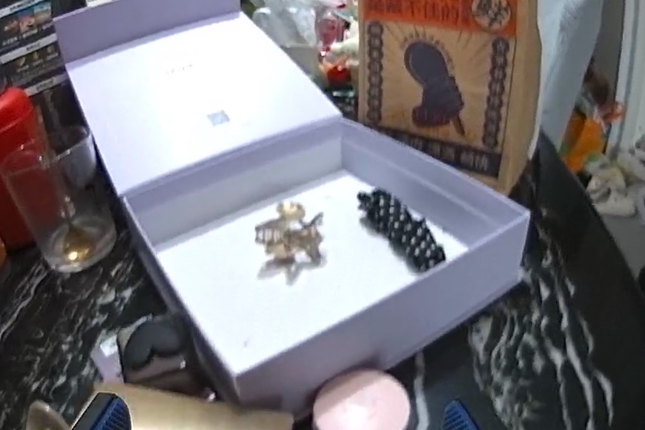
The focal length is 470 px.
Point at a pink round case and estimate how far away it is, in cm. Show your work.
Pixel: (362, 417)
Edge pixels: (312, 418), (410, 418)
Size in pixels = 410 - 312 = 98 px
Physical size: about 5.0 cm
Distance from the camera = focal length * physical size / size in pixels = 470 * 5.0 / 98 = 24.0 cm
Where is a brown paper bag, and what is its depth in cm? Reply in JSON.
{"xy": [441, 51], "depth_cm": 35.2}
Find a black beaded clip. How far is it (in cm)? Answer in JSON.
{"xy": [400, 227], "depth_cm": 34.6}
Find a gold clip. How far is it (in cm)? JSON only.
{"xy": [288, 232], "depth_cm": 35.1}
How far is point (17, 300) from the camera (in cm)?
37.3
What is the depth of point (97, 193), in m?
0.376
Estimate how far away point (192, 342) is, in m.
0.259
